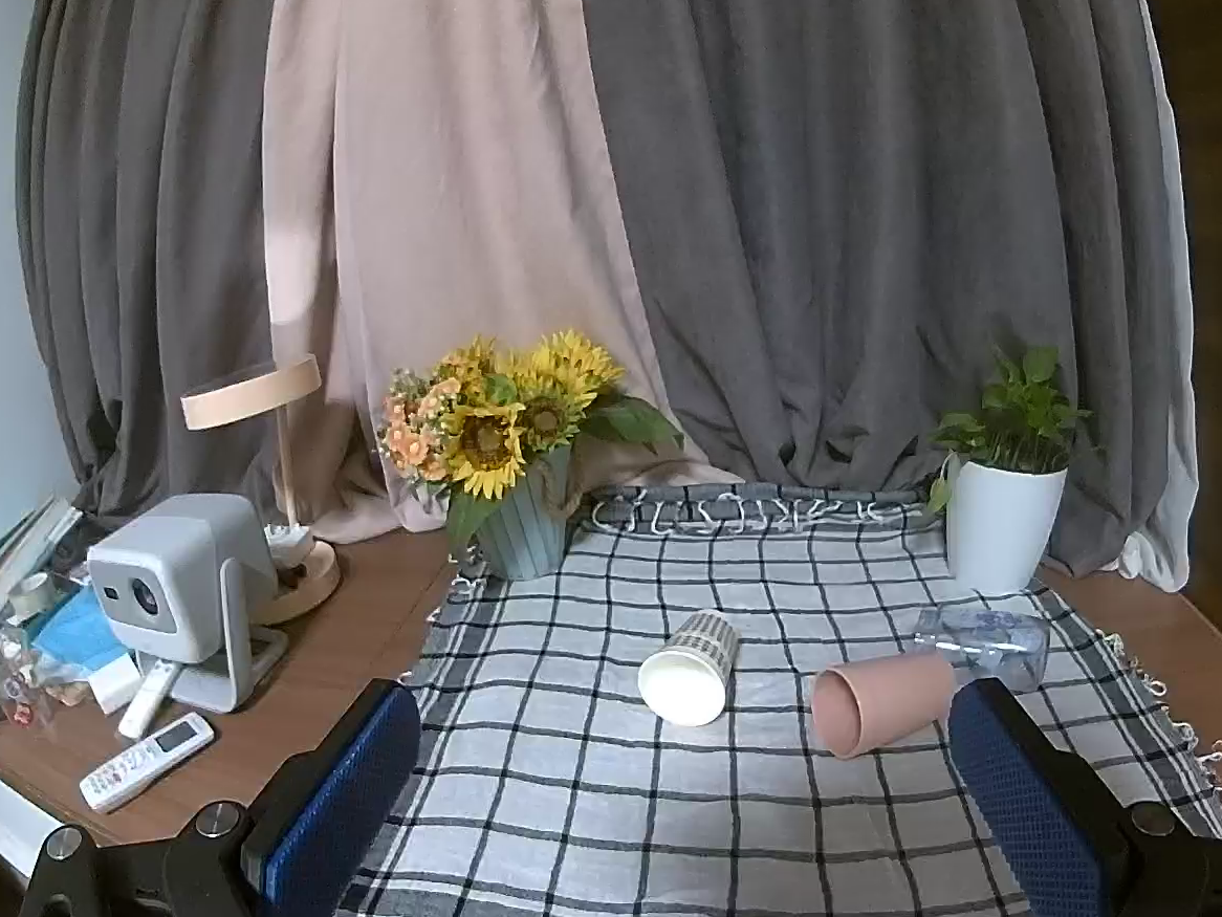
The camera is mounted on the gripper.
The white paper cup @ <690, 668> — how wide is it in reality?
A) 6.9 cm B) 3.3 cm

A

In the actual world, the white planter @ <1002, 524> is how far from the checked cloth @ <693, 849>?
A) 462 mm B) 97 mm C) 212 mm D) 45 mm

A

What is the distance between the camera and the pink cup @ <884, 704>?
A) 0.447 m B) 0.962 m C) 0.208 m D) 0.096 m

A

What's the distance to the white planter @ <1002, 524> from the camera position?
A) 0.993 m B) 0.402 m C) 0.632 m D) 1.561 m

C

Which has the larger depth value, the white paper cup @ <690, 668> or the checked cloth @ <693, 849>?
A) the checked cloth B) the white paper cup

B

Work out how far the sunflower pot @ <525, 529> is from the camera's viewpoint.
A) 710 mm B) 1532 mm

A

